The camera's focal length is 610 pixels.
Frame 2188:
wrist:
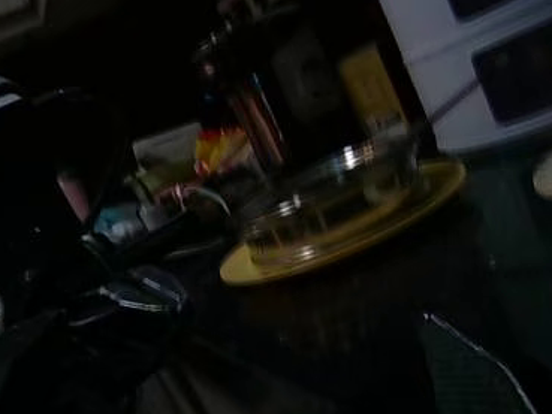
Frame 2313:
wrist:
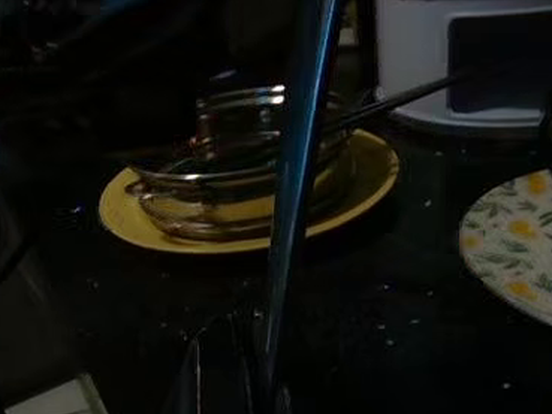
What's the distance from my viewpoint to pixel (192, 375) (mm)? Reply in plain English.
79 millimeters or so.
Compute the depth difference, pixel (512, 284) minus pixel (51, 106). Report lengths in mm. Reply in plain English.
Something like 166 millimeters.
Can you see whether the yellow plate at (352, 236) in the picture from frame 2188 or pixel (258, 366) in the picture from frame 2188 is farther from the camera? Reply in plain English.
The more distant is the yellow plate at (352, 236) in the picture from frame 2188.
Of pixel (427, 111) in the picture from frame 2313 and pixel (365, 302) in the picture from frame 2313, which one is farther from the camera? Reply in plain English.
I'd go with pixel (427, 111) in the picture from frame 2313.
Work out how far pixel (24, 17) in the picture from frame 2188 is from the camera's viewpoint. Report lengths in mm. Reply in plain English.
Roughly 1331 millimeters.
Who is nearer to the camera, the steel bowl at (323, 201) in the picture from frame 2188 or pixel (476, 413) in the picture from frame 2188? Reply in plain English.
Pixel (476, 413) in the picture from frame 2188 is closer.
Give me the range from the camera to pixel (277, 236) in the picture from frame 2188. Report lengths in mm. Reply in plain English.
The depth is 457 millimeters.
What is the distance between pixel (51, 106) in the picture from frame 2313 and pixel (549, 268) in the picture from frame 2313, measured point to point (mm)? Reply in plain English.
About 271 millimeters, straight-line.
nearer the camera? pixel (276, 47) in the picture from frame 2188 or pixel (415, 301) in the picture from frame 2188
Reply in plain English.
The closer one is pixel (415, 301) in the picture from frame 2188.
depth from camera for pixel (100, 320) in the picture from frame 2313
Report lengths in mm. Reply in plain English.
342 millimeters.
